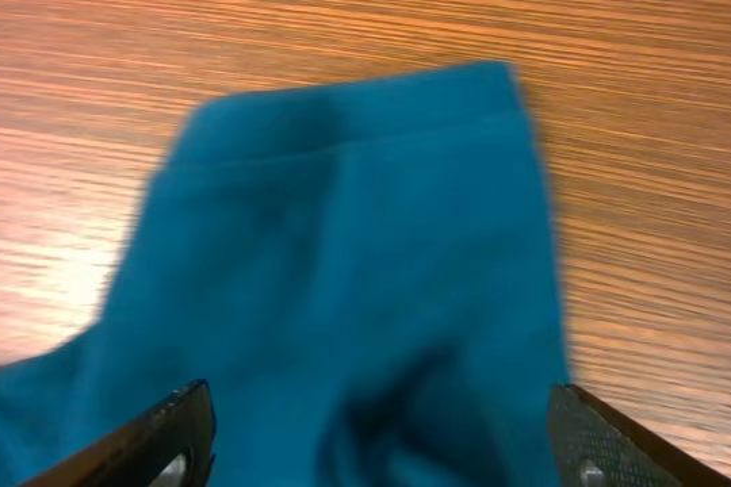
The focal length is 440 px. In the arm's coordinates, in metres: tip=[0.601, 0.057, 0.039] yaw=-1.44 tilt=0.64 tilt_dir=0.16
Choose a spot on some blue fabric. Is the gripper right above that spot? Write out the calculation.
Blue fabric: at (335, 282)
Spot straight below the gripper: (393, 382)
Offset right in the image ≈ -0.020 m
Offset up in the image ≈ 0.032 m
Image right, in the arm's axes = (cos(yaw), sin(yaw)) = (cos(-1.44), sin(-1.44)) = (0.130, -0.991)
Image up, in the arm's axes = (-sin(yaw), cos(yaw)) = (0.991, 0.130)
Move = offset right × image right + offset up × image up = -0.020 × (0.130, -0.991) + 0.032 × (0.991, 0.130) = (0.029, 0.024) m
New position = tip + move = (0.601, 0.057) + (0.029, 0.024) = (0.630, 0.081) m
Distance to move = √(0.029² + 0.024²) = 0.038 m
Lined up (within 0.02 m)? 0.038 ≥ 0.02, so no
